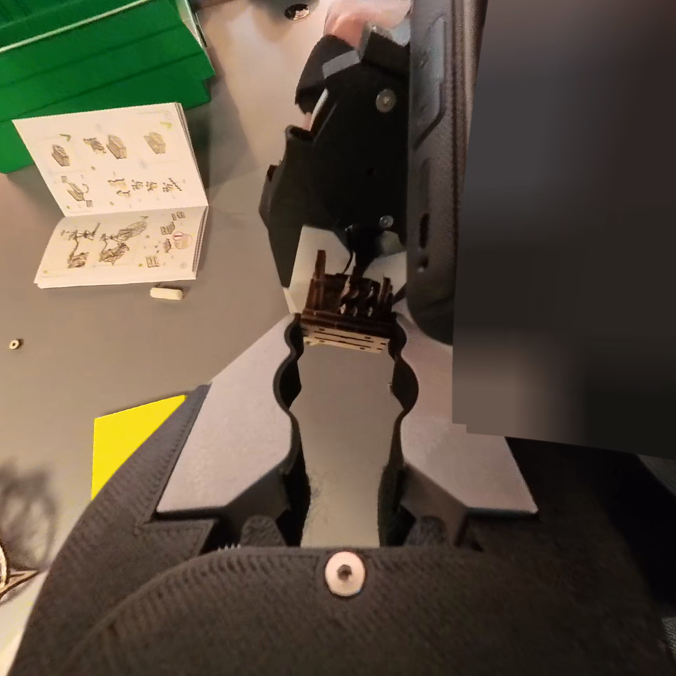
Using depth, how far is the open instruction booklet located at (119, 197) from the grey table located at (85, 362)? Reply in plain English.

Straight-line distance, the open instruction booklet located at (119, 197) to the grey table located at (85, 362): 17.6 centimeters.

Checking: how far is the dark brown wooden assembly located at (351, 298) from my camera right now? Use a full sentence.

From where the picture was taken, the dark brown wooden assembly located at (351, 298) is about 13.1 centimeters away.

So how far away from us is the grey table located at (85, 362) in this picture? Use a full sentence.

The grey table located at (85, 362) is at a depth of 30.5 centimeters.

From the dark brown wooden assembly located at (351, 298), how far is the spot at pixel (15, 639)? Use a full sentence.

The Euclidean distance from the dark brown wooden assembly located at (351, 298) to the spot at pixel (15, 639) measures 33.4 centimeters.

